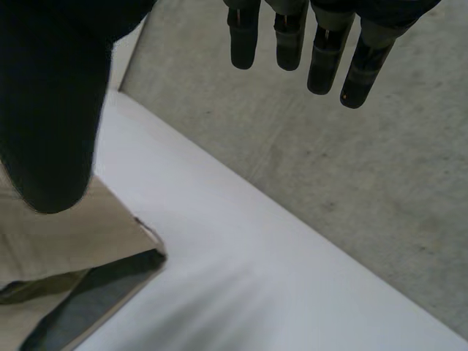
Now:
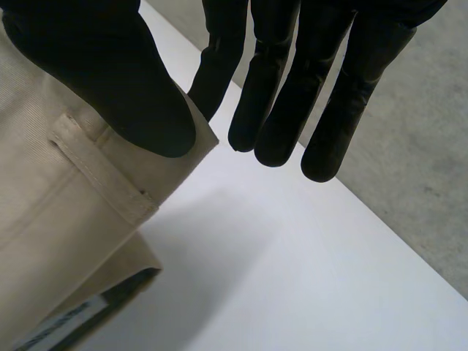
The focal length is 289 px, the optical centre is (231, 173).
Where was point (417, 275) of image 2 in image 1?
[436, 336]
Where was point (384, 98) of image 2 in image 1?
[365, 173]
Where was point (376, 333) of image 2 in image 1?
out of view
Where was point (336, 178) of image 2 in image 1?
[337, 247]
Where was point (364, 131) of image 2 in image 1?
[354, 202]
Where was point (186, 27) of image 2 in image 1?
[185, 128]
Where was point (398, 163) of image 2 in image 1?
[390, 227]
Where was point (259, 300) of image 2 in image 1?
out of view
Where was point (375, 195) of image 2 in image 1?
[376, 260]
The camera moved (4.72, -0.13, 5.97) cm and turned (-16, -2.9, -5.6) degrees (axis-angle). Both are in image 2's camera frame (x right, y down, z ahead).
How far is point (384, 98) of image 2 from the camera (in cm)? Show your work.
Match in image 1: (365, 173)
Lens distortion: small
With the camera's turn undone = (365, 173) rotated by (16, 2.9, 5.6) degrees = (392, 104)
Shift in x = 392 - 384 = 8 px, too small to triangulate
Depth by eye ~ 55.1 cm
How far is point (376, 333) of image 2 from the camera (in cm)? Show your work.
Match in image 1: out of view, so can't triangulate
Depth by eye ~ 39.4 cm
